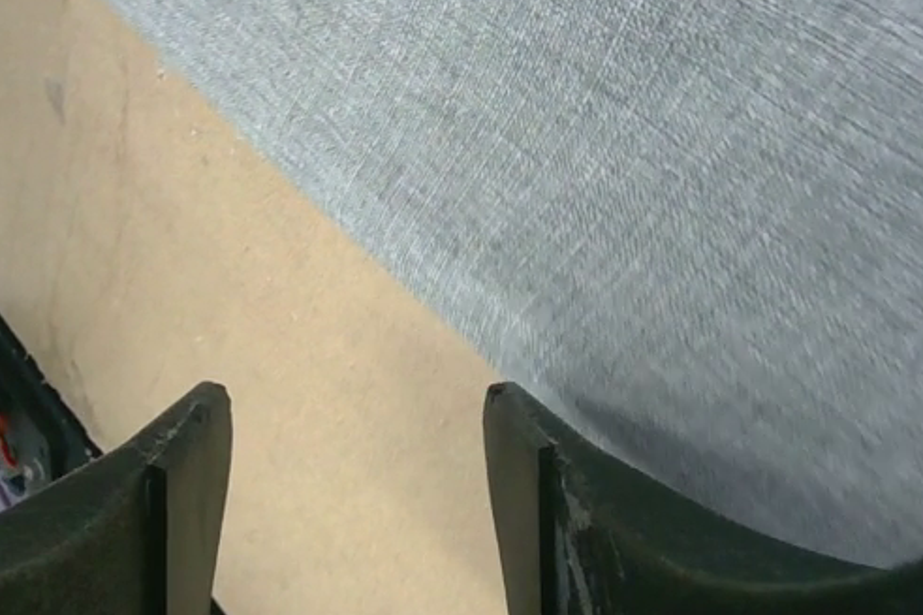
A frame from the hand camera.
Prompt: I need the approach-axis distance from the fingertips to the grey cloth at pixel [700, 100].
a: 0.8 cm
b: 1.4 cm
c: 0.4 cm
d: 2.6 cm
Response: d: 2.6 cm

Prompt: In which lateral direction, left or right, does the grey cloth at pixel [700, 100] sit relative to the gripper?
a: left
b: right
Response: b: right

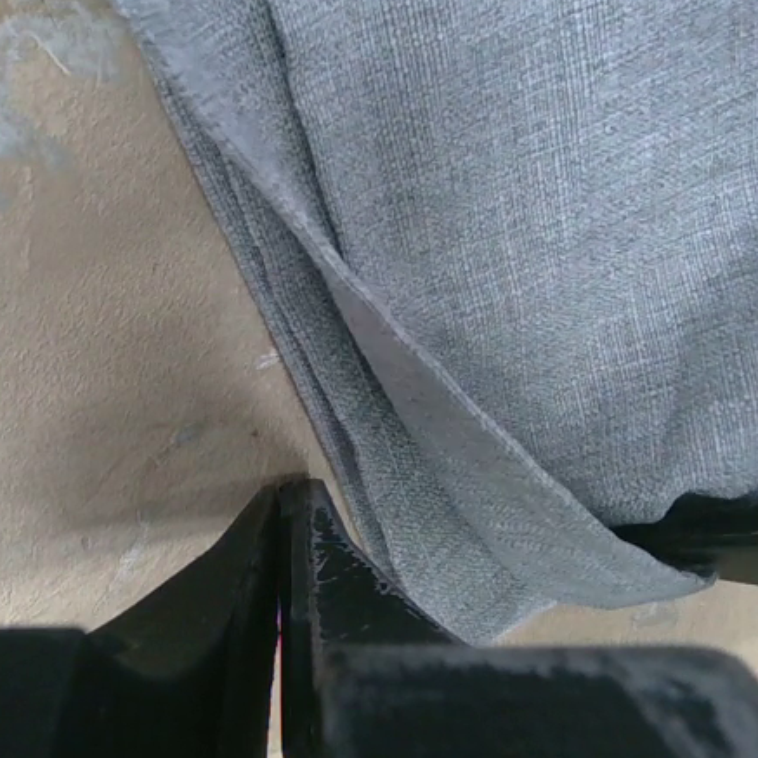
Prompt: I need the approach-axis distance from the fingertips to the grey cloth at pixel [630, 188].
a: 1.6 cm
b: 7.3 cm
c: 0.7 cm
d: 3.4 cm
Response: d: 3.4 cm

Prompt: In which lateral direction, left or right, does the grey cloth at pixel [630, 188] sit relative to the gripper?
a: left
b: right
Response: b: right

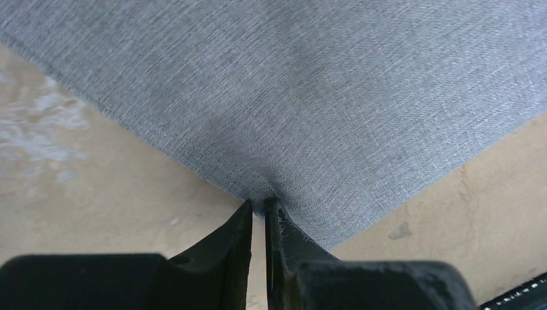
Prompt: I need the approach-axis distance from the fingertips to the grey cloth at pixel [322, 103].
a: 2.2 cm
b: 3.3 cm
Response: a: 2.2 cm

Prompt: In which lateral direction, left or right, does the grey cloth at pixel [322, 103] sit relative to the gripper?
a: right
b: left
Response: a: right

